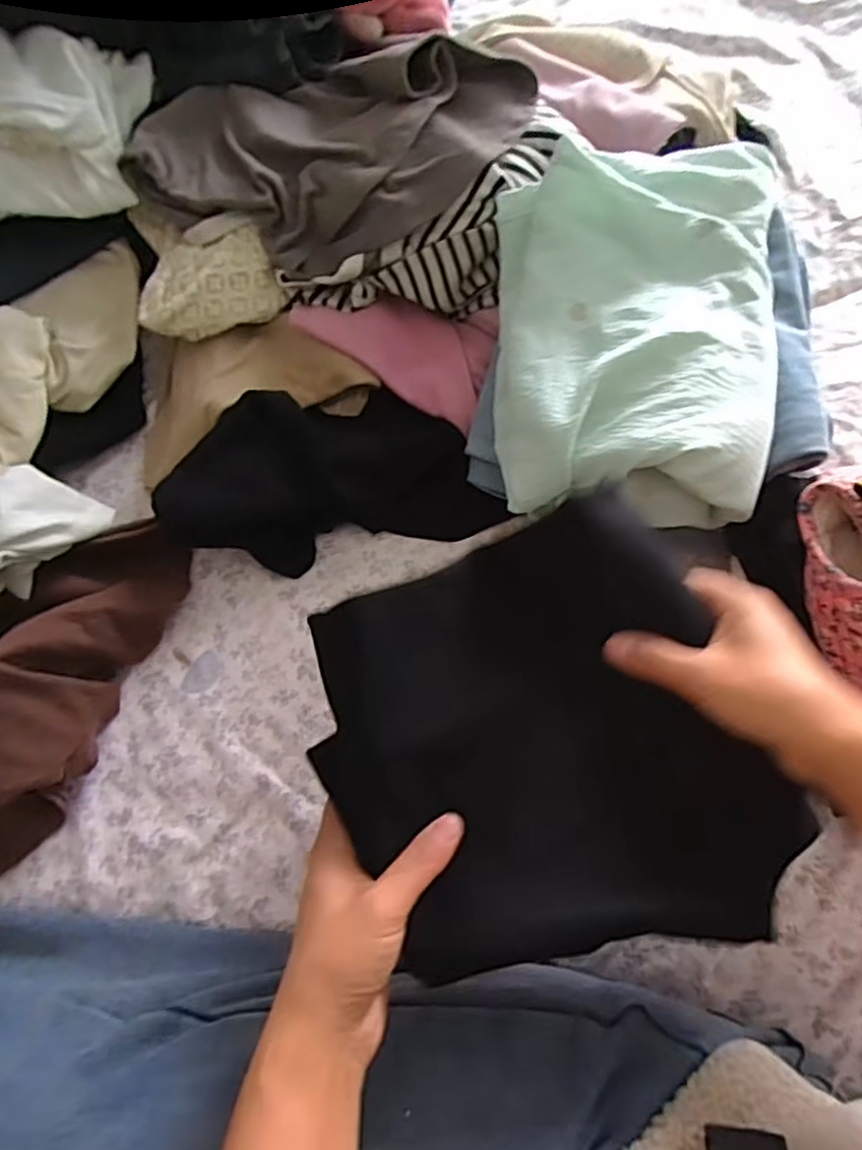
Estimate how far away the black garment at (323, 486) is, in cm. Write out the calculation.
Edge pixels: (154, 513), (463, 441)
Real size ≈ 27.2 cm
Size in pixels = √((463 - 154)² + (513 - 441)²) = 317 px
Focal length ≈ 670 px
Depth = focal length · real size / size in pixels = 670 · 27.2 / 317 = 57.5 cm
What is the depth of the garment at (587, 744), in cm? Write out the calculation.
Edge pixels: (563, 501), (763, 941)
Real size ≈ 25.3 cm
Size in pixels = √((763 - 563)² + (941 - 501)²) = 483 px
Depth = focal length · real size / size in pixels = 670 · 25.3 / 483 = 35.1 cm
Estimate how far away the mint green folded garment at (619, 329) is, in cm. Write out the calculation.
Edge pixels: (650, 155), (653, 523)
Real size ≈ 27.3 cm
Size in pixels = √((653 - 650)² + (523 - 155)²) = 368 px
Depth = focal length · real size / size in pixels = 670 · 27.3 / 368 = 49.7 cm
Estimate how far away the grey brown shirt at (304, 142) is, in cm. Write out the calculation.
Edge pixels: (128, 184), (538, 87)
Real size ≈ 37.1 cm
Size in pixels = √((538 - 128)² + (184 - 87)²) = 421 px
Depth = focal length · real size / size in pixels = 670 · 37.1 / 421 = 59.0 cm
